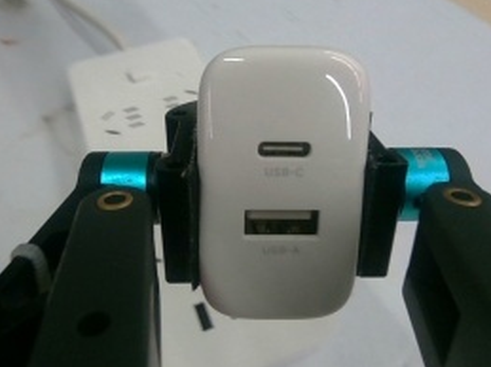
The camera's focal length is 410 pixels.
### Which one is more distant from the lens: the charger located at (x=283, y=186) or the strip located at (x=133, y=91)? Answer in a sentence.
Of the charger located at (x=283, y=186) and the strip located at (x=133, y=91), the one with the larger depth is the strip.

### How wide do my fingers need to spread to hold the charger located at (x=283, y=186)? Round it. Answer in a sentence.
The width across the charger located at (x=283, y=186) works out to 3 cm.

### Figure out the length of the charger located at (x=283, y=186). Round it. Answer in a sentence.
Measured end to end, the charger located at (x=283, y=186) is approximately 6 cm.

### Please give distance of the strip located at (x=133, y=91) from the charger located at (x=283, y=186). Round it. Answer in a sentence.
The 3D distance between the strip located at (x=133, y=91) and the charger located at (x=283, y=186) comes to 19 cm.

